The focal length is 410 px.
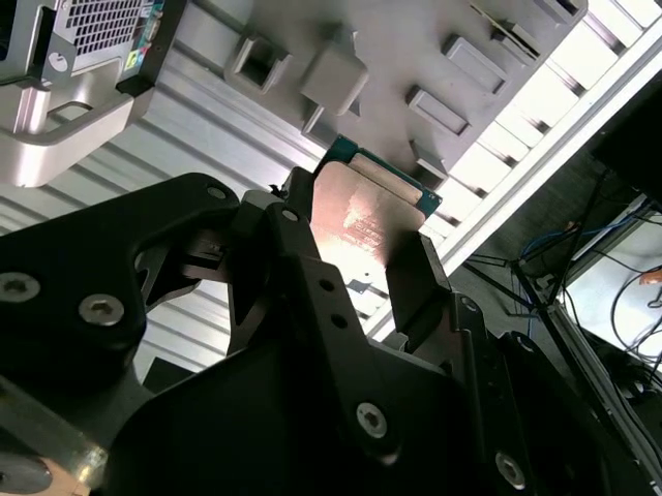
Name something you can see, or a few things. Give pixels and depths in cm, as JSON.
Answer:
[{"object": "cpu", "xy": [364, 212], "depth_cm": 14.5}, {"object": "fixture", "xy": [414, 53], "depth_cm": 33.2}]

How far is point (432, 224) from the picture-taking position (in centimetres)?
42.9

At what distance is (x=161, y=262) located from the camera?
3.71 inches

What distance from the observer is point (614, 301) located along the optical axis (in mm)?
1386

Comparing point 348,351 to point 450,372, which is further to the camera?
point 450,372

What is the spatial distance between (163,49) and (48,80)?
137mm

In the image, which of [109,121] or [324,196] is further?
[109,121]

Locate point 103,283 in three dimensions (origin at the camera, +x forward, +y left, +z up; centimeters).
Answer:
(6.7, 3.7, -0.6)

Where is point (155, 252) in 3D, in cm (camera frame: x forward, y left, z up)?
(8.8, 3.7, -0.1)

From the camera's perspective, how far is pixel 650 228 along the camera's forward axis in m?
1.223

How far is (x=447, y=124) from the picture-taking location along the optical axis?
0.354 metres

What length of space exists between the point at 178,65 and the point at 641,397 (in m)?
2.141

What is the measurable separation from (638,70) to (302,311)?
407 mm

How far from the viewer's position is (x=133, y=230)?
8.0 centimetres

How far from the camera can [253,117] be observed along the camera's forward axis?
37.1cm

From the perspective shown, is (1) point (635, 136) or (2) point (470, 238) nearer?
(2) point (470, 238)

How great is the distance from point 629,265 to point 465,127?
4.208ft

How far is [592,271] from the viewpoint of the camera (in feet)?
4.322
